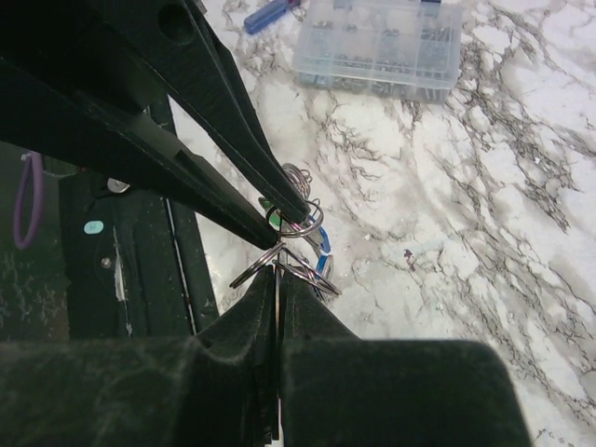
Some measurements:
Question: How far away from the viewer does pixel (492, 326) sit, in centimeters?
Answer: 35.4 cm

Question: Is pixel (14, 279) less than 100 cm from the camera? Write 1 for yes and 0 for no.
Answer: 1

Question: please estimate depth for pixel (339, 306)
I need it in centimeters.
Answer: 37.2 cm

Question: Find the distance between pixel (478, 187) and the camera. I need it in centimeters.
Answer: 41.4 cm

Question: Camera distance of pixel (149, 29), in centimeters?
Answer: 8.7 cm

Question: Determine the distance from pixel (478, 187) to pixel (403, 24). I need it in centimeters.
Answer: 24.1 cm

